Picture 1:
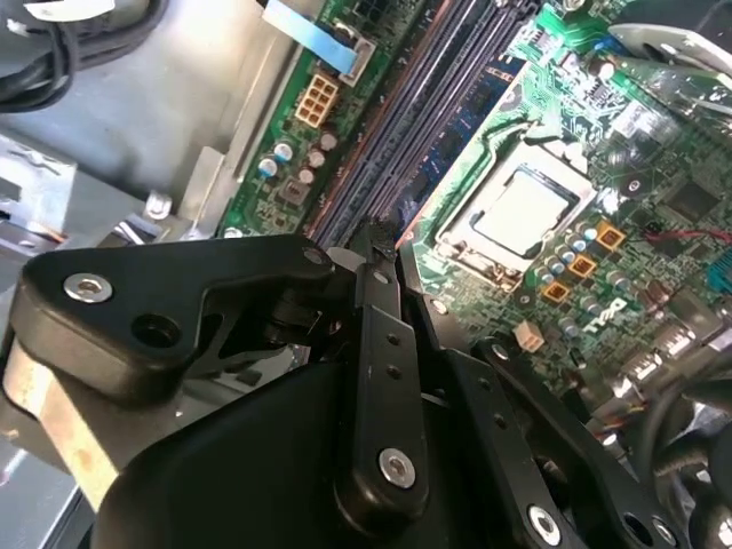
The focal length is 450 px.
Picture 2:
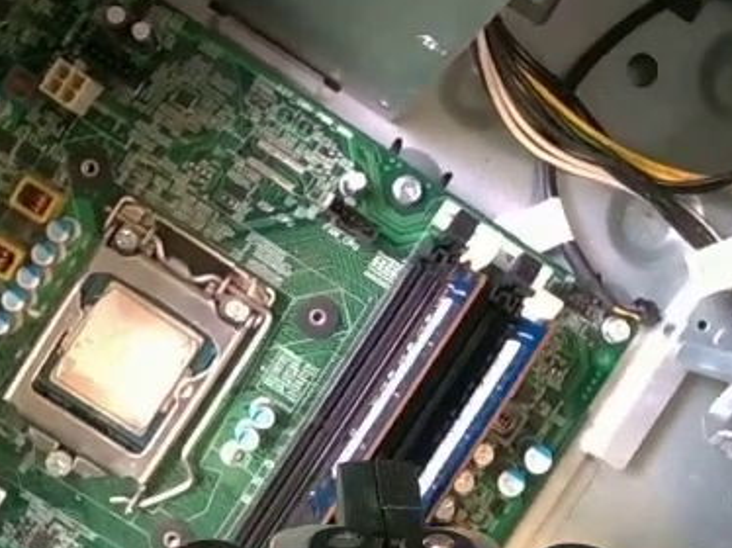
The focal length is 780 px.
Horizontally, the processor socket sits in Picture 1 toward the right.
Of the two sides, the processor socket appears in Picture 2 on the left.
